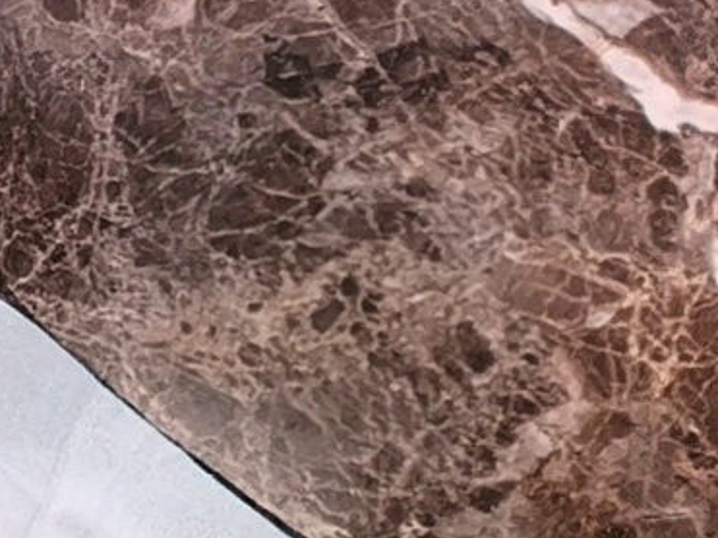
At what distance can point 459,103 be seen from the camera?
0.325ft

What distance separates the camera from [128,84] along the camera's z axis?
0.370 ft

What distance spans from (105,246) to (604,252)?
8.3cm

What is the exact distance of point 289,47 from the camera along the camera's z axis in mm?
106

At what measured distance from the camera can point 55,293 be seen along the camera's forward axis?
11.3 centimetres

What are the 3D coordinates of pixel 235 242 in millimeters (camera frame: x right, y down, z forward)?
(-20, -4, 106)

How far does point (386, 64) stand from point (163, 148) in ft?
0.133

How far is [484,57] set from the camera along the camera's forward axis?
0.324 feet

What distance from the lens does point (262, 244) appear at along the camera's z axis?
0.343 ft

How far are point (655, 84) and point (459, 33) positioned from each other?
3.2 centimetres

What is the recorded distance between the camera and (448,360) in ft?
0.318

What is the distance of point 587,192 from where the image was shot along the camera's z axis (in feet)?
0.308

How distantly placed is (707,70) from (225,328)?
87 mm

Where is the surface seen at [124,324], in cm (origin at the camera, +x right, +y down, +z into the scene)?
(-4.0, 0.9, 10.9)

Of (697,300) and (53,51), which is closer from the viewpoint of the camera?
(697,300)

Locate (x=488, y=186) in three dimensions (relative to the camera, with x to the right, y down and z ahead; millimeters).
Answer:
(19, -12, 97)

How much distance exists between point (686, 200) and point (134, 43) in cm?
9.8

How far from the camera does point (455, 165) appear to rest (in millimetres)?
99

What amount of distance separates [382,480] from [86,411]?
0.054 meters

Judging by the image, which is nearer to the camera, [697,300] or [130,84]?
[697,300]
